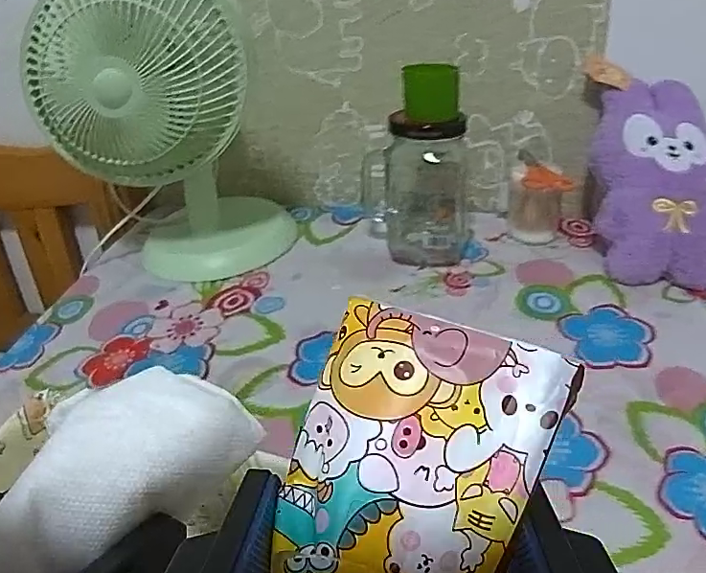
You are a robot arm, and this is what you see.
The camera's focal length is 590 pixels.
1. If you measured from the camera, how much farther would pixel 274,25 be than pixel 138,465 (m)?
Something like 0.492 metres.
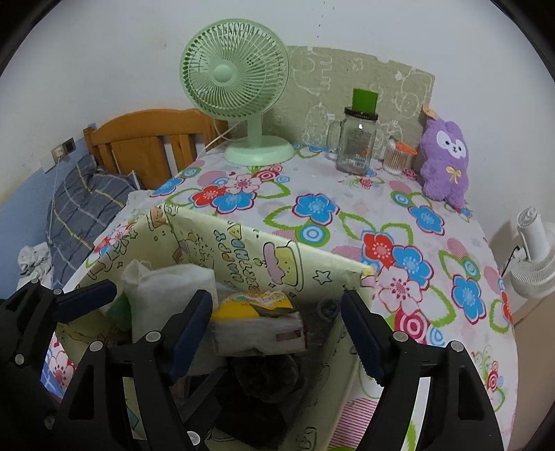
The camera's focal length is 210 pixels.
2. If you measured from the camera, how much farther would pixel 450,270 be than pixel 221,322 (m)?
Something like 0.135 metres.
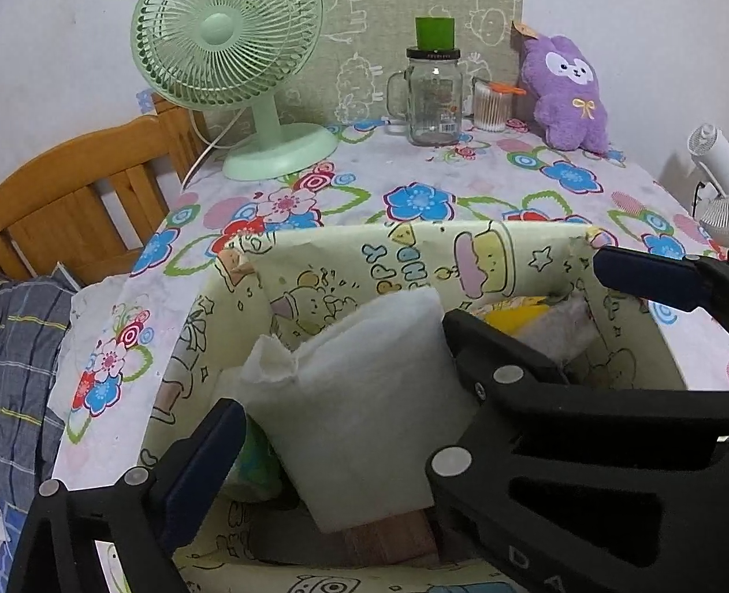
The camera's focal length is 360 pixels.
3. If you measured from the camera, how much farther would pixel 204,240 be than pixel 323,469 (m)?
Something like 0.234 metres.
